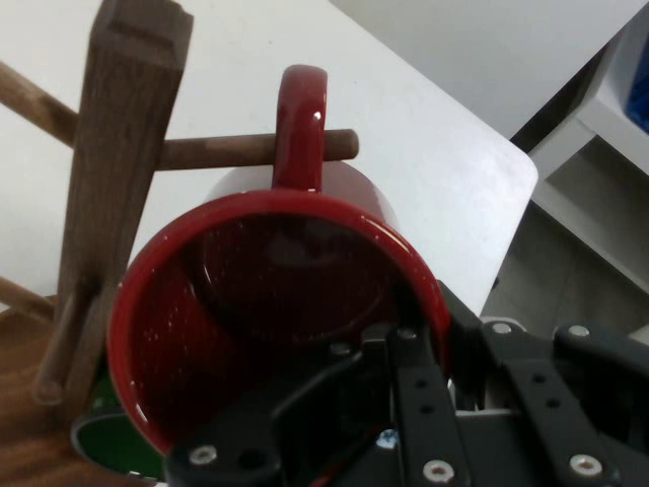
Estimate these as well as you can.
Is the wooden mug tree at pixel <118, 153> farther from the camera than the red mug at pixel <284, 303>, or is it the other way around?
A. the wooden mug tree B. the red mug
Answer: B. the red mug
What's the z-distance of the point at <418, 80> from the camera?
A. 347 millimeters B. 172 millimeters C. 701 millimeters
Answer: C. 701 millimeters
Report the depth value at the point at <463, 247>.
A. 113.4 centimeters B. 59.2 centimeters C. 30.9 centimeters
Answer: B. 59.2 centimeters
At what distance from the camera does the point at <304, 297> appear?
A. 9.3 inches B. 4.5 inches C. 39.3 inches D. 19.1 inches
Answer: A. 9.3 inches
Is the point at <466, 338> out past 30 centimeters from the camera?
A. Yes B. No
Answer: B. No
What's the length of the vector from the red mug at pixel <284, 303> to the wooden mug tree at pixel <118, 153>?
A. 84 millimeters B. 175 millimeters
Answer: A. 84 millimeters
